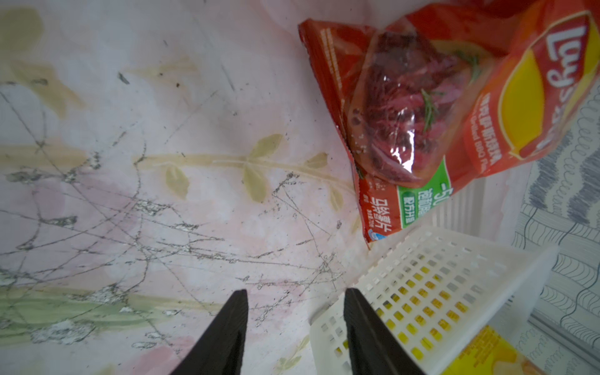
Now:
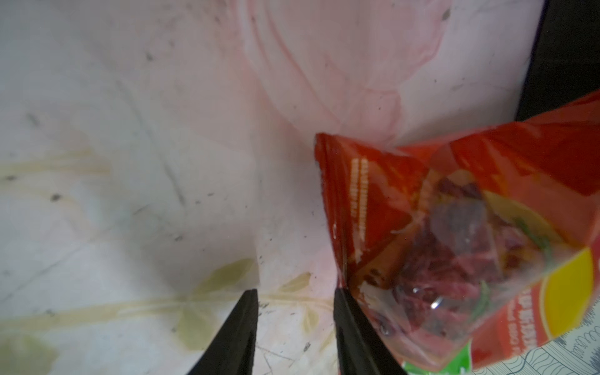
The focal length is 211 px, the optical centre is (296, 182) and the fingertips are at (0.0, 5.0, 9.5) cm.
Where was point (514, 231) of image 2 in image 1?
[451, 57]
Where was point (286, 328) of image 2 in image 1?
[317, 201]
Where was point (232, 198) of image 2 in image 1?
[260, 86]
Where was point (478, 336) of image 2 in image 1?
[450, 154]
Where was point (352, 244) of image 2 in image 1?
[338, 96]
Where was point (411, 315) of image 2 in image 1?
[386, 136]
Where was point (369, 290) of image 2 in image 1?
[357, 130]
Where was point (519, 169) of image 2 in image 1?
[460, 17]
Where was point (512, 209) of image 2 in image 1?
[453, 46]
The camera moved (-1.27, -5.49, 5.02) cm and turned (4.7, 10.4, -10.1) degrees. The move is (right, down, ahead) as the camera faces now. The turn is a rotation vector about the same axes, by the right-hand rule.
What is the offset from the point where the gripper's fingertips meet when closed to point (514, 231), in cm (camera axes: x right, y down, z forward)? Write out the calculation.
Match in image 1: (451, 57)
Lens distortion: small, but non-square pixels can throw off triangulation
Depth ≈ 7.6 cm
Right of the camera ≈ 7.9 cm
Down from the camera ≈ 1.6 cm
Offset = (right, down, depth) - fingertips = (7.9, 1.6, 7.6) - (0.0, 5.0, 9.5) = (7.9, -3.4, -1.9) cm
Would closing now pinch that exact spot? no
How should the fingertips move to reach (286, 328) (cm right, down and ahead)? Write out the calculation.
Match in image 1: (317, 201)
Lens distortion: small
Corrected for the turn = (317, 201) rotated by (-4.7, -10.4, 10.1) degrees = (274, 219)
Disparity in y = 219 - 328 = -109 px
Pixels from centre = 219 - 182 = 37 px
Depth = (focal length * move down - pixels from centre * move ahead) / disparity = (211 * (-5.49) - 37 * 5.02) / (-109) = (-1158.39 - 185.74) / (-109) = -1344.13 / (-109) = 12.3 cm
Right of the camera ≈ -0.6 cm
Down from the camera ≈ 7.9 cm
Offset = (right, down, depth) - fingertips = (-0.6, 7.9, 12.3) - (0.0, 5.0, 9.5) = (-0.6, 2.9, 2.8) cm
Would closing now pinch that exact spot? no
